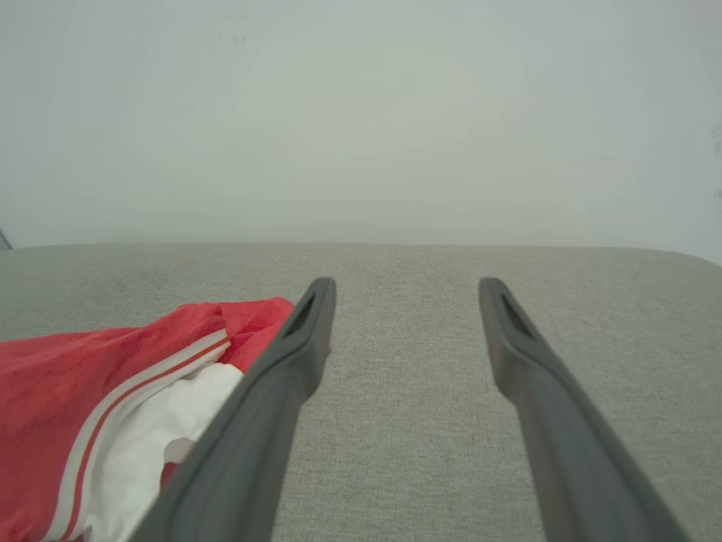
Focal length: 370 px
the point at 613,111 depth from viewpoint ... 48.5 centimetres
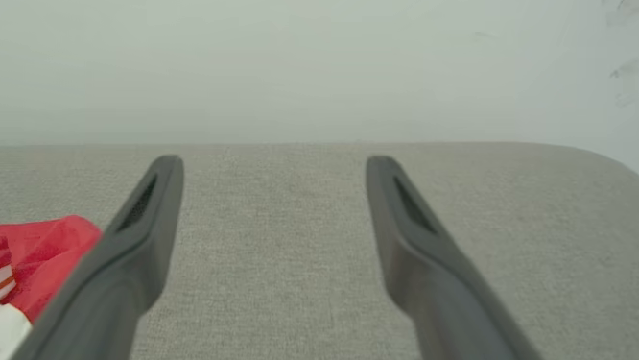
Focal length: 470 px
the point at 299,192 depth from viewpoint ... 40.6 centimetres
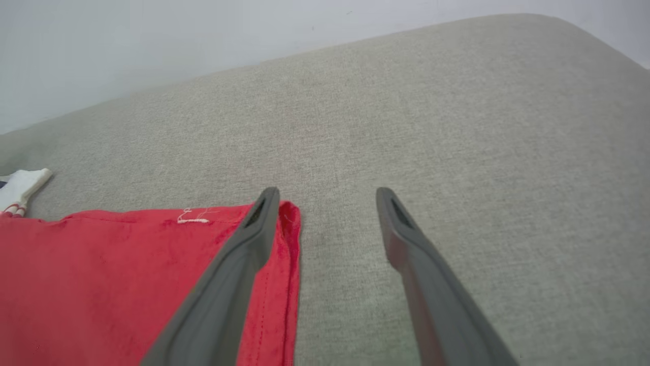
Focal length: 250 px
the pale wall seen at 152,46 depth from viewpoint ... 45.9 centimetres
